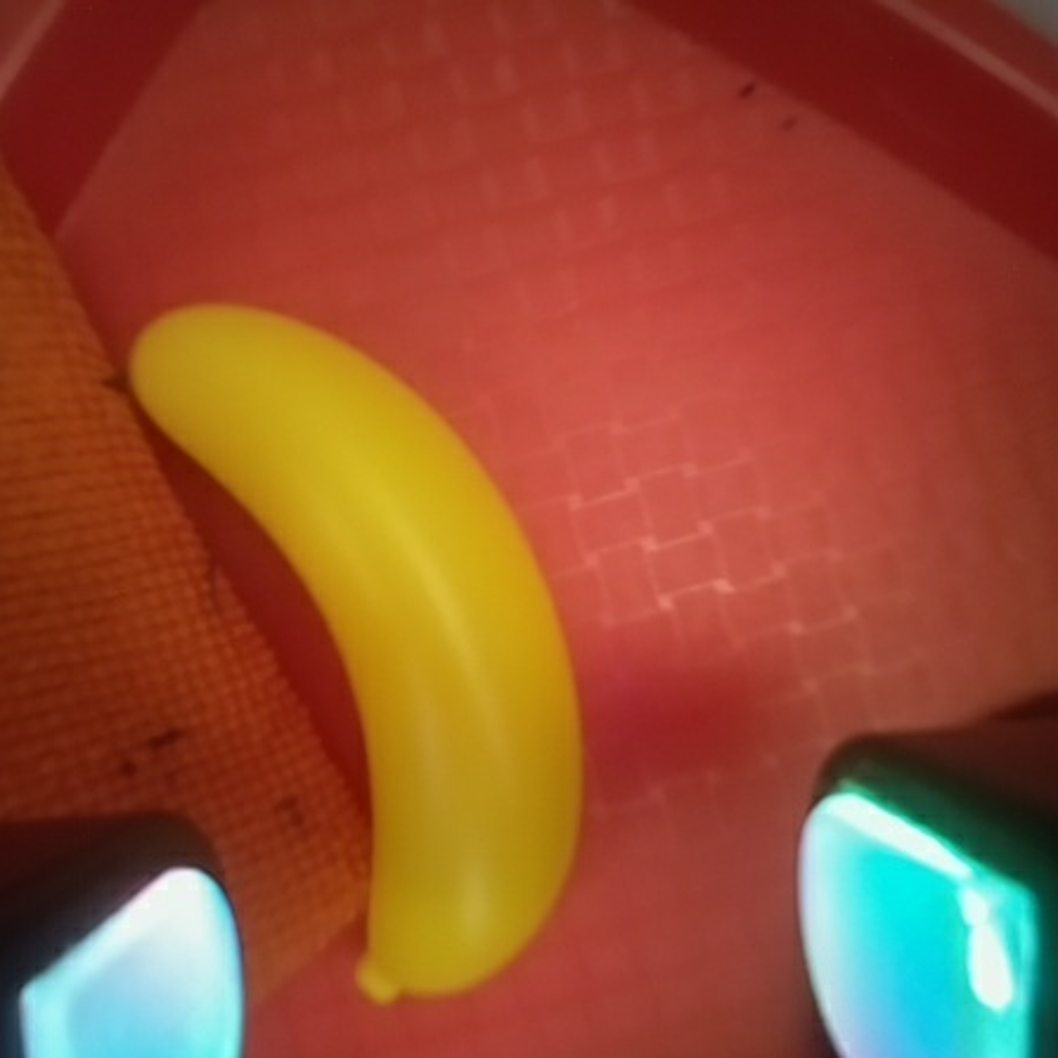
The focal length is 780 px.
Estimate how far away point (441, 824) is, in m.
0.084
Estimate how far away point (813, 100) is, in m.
0.106
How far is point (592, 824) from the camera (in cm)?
10.3
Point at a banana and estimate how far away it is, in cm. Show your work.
Pixel: (391, 652)
Endpoints: (274, 313), (517, 955)
Size in the image = √((517 - 274)² + (955 - 313)²) = 686 px
Actual size ≈ 8.0 cm
Depth = focal length × actual size / size in the image = 780 × 8.0 / 686 = 9.1 cm
